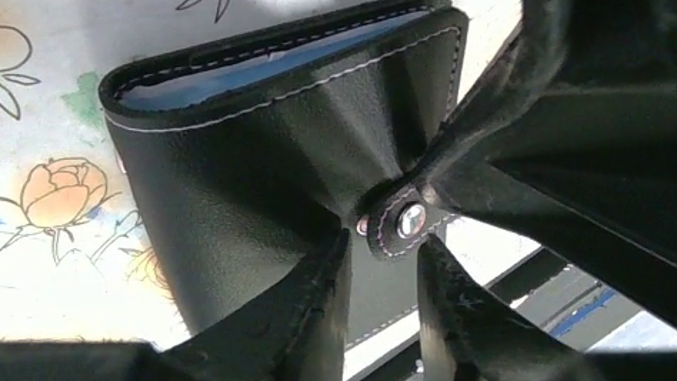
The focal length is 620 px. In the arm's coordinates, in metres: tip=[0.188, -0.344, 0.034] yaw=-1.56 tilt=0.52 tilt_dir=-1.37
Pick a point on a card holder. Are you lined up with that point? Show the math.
Card holder: pixel (272, 122)
Where the gripper would land: (381, 242)
Gap right in the picture ≈ -0.021 m
Gap up in the picture ≈ 0.044 m
Picture right, in the arm's axes = (cos(yaw), sin(yaw)) = (cos(-1.56), sin(-1.56)) = (0.011, -1.000)
Picture up, in the arm's axes = (-sin(yaw), cos(yaw)) = (1.000, 0.011)
Move = gap right · picture right + gap up · picture up = -0.021 · (0.011, -1.000) + 0.044 · (1.000, 0.011) = (0.044, 0.021) m
Target = tip + move = (0.188, -0.344) + (0.044, 0.021) = (0.232, -0.323) m
Distance to move = √(0.044² + 0.021²) = 0.049 m
Lined up (within 0.02 m)? 0.049 ≥ 0.02, so no
